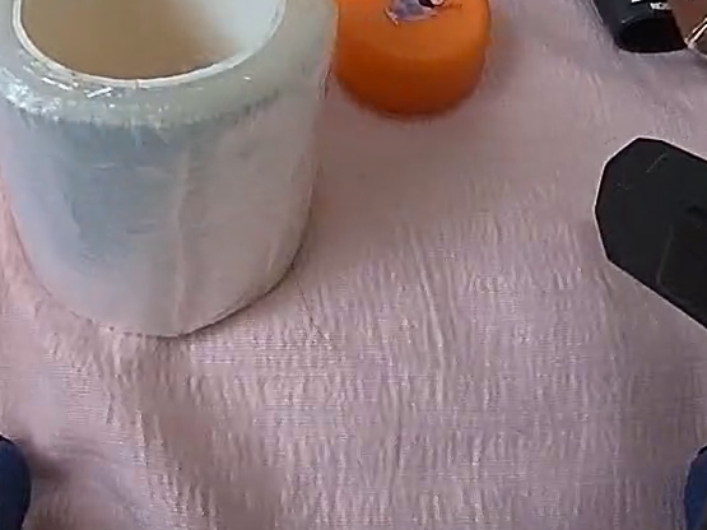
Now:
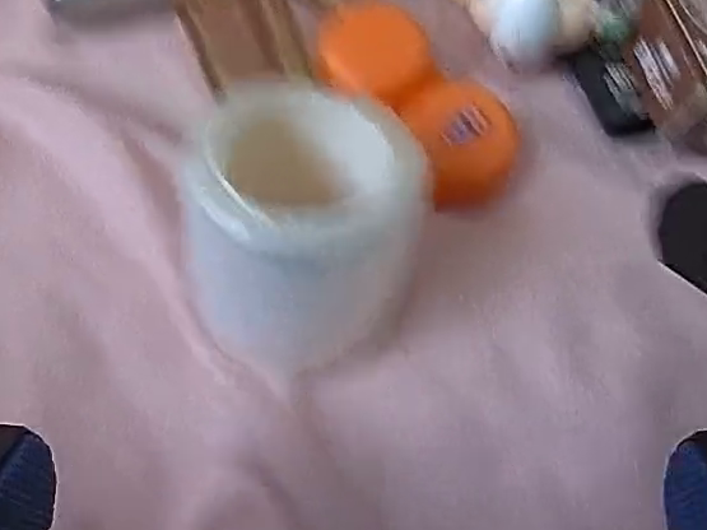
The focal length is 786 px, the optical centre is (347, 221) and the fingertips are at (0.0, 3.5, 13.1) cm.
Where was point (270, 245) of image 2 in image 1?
[73, 118]
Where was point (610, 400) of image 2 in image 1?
[606, 389]
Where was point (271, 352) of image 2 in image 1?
[104, 293]
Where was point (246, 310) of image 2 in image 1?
[57, 225]
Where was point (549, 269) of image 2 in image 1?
[528, 201]
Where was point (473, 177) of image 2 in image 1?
[422, 64]
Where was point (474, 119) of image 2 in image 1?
out of view
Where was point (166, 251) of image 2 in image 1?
out of view
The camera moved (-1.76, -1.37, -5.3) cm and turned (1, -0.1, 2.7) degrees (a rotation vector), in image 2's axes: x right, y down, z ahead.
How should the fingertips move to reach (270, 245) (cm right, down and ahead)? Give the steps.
Match in image 1: (73, 118)
Lens distortion: significant, but it mostly cancels in the depth
With the camera's turn undone = (73, 118) rotated by (-1, 0.1, -2.7) degrees = (71, 145)
Parallax in x = 71 - 270 = -199 px
Pixels from centre = 71 - 347 = -276 px
Depth = (focal length * move right - pixels from centre * move ahead) / parallax = (786 * (-1.76) - (-276) * (-5.3)) / (-199) = (-1383.36 - 1462.8) / (-199) = -2846.16 / (-199) = 14.3 cm
Right of the camera = (x - centre x) * depth / focal length = (270 - 347) * 14.3 / 786 = -1.4 cm
Down from the camera = (y - centre y) * depth / focal length = (245 - 221) * 14.3 / 786 = 0.4 cm
From the fingertips = (right, down, depth) - fingertips = (-1.4, 0.4, 14.3) - (0.0, 3.5, 13.1) = (-1.4, -3.1, 1.2) cm
Is that point where the fingertips would close? no
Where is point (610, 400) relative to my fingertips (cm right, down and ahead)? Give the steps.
Match in image 1: (606, 389)
Lens distortion: too large to triangulate
Depth by eye ≈ 17.3 cm
Right of the camera ≈ 6.1 cm
Down from the camera ≈ 4.2 cm
From the fingertips = (right, down, depth) - fingertips = (6.1, 4.2, 17.3) - (0.0, 3.5, 13.1) = (6.1, 0.7, 4.2) cm
Is that point where the fingertips would close? no
